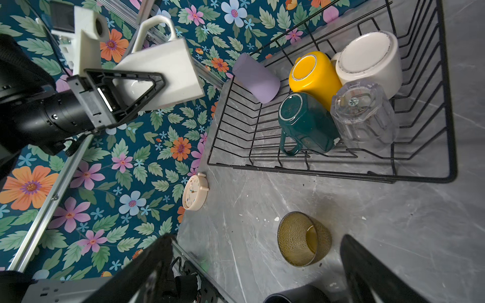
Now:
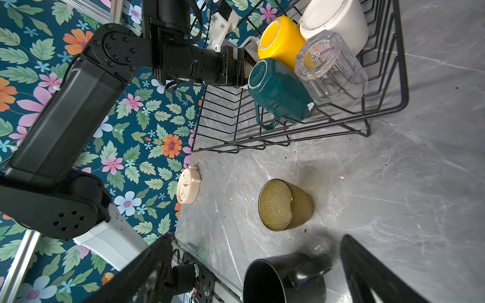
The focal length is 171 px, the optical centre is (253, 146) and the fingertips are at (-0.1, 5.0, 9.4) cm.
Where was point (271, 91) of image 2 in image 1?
[303, 126]
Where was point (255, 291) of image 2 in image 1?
out of view
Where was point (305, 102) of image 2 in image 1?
[332, 137]
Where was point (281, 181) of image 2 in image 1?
[305, 216]
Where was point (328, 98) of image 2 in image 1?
[359, 141]
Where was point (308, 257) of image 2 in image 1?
[323, 295]
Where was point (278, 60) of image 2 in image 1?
[310, 94]
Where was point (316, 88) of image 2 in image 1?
[349, 131]
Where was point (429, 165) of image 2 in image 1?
[458, 225]
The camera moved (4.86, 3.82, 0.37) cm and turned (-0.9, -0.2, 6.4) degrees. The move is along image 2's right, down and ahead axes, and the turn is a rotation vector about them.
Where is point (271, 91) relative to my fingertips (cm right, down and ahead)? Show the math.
Match in image 1: (303, 126)
Lens distortion: small
With the camera's turn undone = (303, 126) rotated by (0.9, 0.2, -6.4) degrees = (301, 118)
Shift in x = 301 - 271 = 30 px
Pixels from centre = 301 - 253 = 48 px
Depth = (focal length × move right - pixels from centre × move ahead) / shift = (171 × 4.86 - 48 × 0.37) / 30 = (831.06 - 17.76) / 30 = 813.3 / 30 = 27.1 cm
Right of the camera ≈ 2.9 cm
Down from the camera ≈ -8.2 cm
From the fingertips = (right, down, depth) - fingertips = (2.9, -8.2, 27.1) - (-0.1, 5.0, 9.4) = (3.0, -13.2, 17.7) cm
Between the fingers? no
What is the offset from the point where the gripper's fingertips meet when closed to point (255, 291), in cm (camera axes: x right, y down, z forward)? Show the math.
Match in image 1: out of view, so can't triangulate
Depth by eye ≈ 25.1 cm
Right of the camera ≈ 0.2 cm
Down from the camera ≈ 20.2 cm
From the fingertips = (right, down, depth) - fingertips = (0.2, 20.2, 25.1) - (-0.1, 5.0, 9.4) = (0.3, 15.2, 15.7) cm
Between the fingers? no
